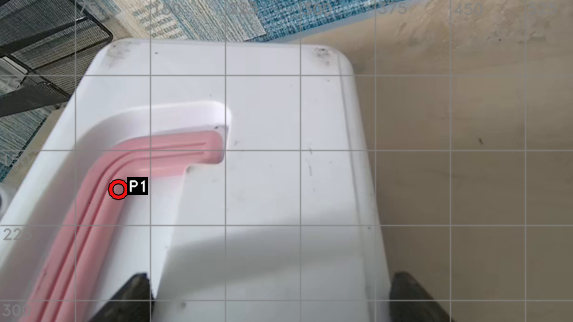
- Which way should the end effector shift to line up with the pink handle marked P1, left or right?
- Left
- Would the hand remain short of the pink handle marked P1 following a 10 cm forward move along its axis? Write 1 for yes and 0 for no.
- 0
